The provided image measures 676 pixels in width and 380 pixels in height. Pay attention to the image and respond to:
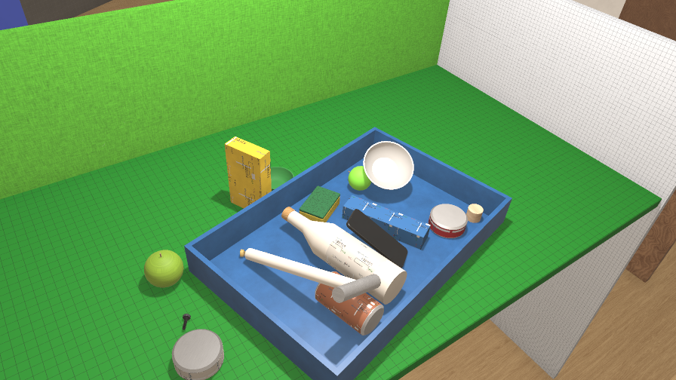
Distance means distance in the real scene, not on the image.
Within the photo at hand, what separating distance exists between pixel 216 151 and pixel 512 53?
3.005 ft

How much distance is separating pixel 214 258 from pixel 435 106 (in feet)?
2.85

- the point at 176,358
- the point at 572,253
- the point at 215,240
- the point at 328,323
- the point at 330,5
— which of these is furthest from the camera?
the point at 330,5

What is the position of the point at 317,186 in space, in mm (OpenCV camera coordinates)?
(-49, -8, 1220)

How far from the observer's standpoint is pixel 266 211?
1.14 m

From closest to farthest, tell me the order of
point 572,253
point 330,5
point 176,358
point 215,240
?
point 176,358 → point 215,240 → point 572,253 → point 330,5

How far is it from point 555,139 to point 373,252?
0.79 meters

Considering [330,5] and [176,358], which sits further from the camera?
[330,5]

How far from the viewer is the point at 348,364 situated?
827 millimetres

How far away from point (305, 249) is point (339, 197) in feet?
0.55

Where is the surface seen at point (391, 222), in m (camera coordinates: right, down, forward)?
(0.117, 0.071, 1.132)

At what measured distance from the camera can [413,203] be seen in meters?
1.24

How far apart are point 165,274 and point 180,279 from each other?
62mm

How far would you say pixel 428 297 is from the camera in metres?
1.02

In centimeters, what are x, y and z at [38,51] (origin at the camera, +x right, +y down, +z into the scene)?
(-61.3, -28.3, 105.0)

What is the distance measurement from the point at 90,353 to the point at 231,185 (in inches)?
17.58

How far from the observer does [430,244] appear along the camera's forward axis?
3.741 ft

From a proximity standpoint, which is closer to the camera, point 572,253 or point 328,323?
point 328,323

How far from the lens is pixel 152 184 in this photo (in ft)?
4.09

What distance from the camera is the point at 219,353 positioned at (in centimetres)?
87.4

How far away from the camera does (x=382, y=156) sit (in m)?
1.26

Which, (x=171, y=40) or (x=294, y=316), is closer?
(x=294, y=316)

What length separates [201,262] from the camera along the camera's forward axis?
3.213 feet
